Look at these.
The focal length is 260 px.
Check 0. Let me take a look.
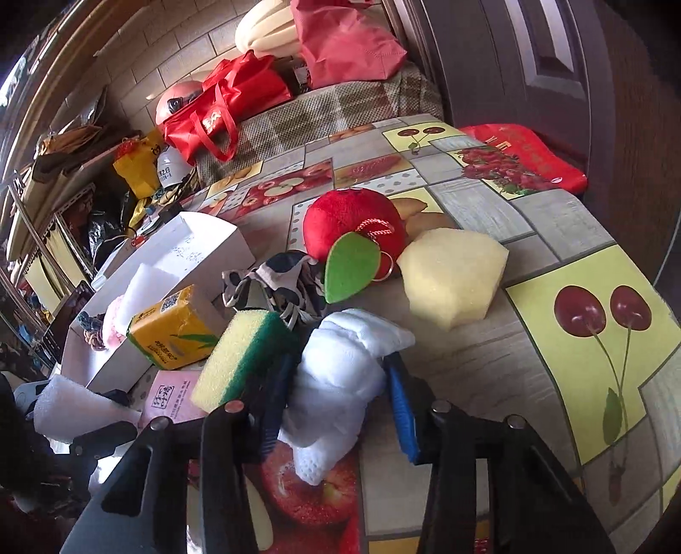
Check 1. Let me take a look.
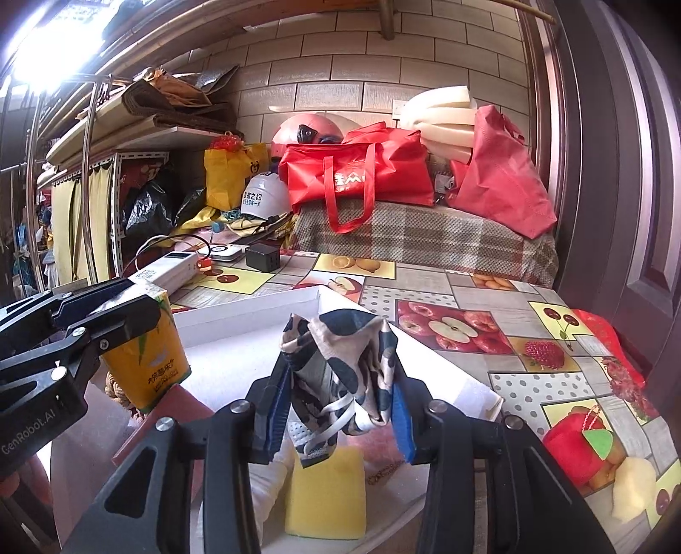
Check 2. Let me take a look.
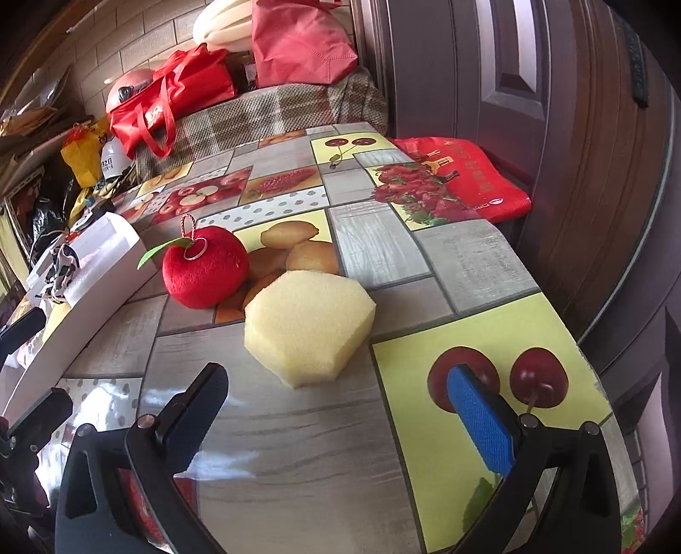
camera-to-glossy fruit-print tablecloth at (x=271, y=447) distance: 10.9 centimetres
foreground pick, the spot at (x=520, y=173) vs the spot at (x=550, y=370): The spot at (x=550, y=370)
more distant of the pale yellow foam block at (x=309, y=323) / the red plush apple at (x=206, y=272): The red plush apple
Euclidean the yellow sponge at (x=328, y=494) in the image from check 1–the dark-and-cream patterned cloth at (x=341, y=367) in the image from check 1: 7.8 centimetres
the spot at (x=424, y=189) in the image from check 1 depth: 61.9 centimetres
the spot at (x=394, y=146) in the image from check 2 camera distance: 36.7 centimetres
